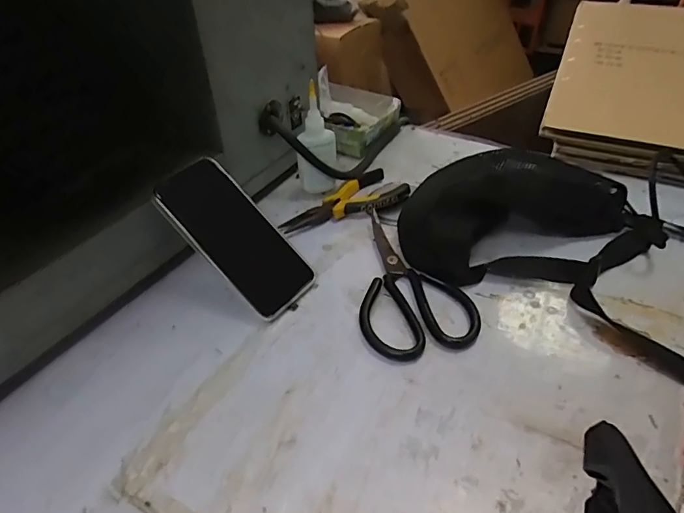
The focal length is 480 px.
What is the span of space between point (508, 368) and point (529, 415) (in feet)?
0.141

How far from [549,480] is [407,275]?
0.697 ft

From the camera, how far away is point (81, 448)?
1.146 feet

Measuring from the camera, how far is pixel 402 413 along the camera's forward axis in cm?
36.4

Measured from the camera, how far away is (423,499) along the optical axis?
12.49 inches

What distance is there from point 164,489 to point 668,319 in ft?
1.418

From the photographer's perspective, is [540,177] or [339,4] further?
[339,4]

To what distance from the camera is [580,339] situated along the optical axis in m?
0.409

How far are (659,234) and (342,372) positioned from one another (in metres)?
0.360

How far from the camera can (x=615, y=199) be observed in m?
0.499

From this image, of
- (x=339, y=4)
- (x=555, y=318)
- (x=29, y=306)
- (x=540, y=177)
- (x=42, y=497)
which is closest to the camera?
(x=42, y=497)

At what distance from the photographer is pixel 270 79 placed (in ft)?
1.751

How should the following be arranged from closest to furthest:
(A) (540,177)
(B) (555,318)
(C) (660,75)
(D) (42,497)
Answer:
(D) (42,497)
(B) (555,318)
(A) (540,177)
(C) (660,75)

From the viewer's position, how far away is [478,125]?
1.061 meters

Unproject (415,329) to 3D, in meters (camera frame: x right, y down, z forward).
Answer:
(0.065, 0.064, 0.420)

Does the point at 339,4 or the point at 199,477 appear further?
the point at 339,4

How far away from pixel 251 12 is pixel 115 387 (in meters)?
0.381

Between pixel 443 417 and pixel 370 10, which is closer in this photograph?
pixel 443 417

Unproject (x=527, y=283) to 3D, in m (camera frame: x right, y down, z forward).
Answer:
(0.181, 0.026, 0.463)

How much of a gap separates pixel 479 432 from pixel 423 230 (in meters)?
0.186

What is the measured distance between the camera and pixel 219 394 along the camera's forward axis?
1.255 feet

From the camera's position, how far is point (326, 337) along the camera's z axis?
16.58 inches

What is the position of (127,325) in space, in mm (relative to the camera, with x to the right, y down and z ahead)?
(-197, 63, 436)
